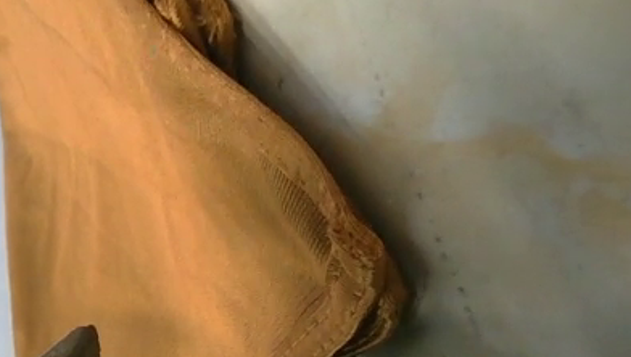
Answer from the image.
i need the depth for point (36, 82)
[A] 6 in
[B] 10 in
Answer: [B] 10 in
What's the distance to point (353, 324) from the camera position?
[A] 4 in
[B] 7 in
Answer: [A] 4 in
Point (417, 34) — depth?
[A] 4 in
[B] 2 in
[C] 3 in
Answer: [C] 3 in
Estimate the distance from the camera to point (303, 28).
[A] 33 in
[B] 16 in
[C] 7 in
[D] 4 in
Answer: [D] 4 in
